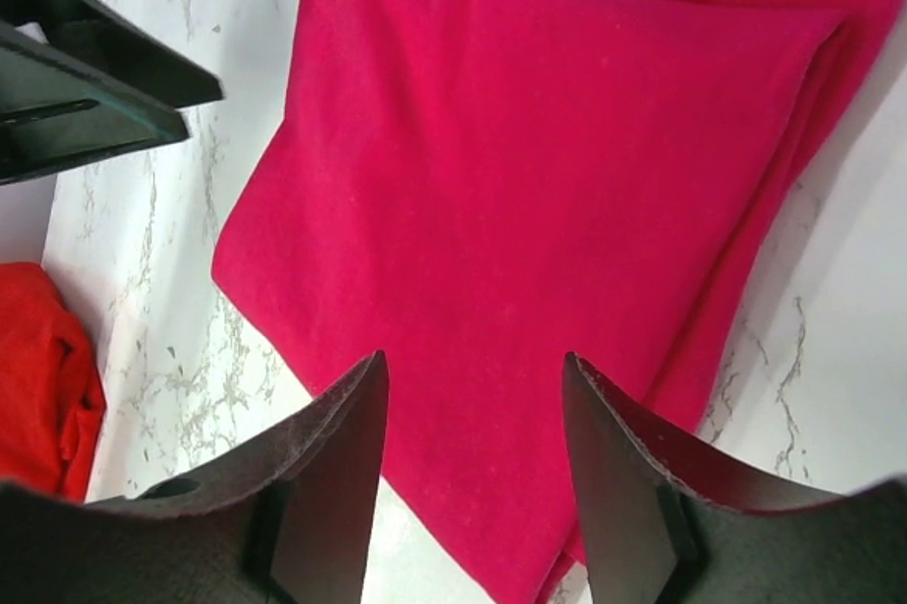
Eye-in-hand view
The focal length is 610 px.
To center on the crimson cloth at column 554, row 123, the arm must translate right.
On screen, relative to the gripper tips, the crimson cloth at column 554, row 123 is higher.
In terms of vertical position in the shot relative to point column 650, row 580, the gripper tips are further up.
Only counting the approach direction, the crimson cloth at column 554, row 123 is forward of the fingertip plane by 86 mm.
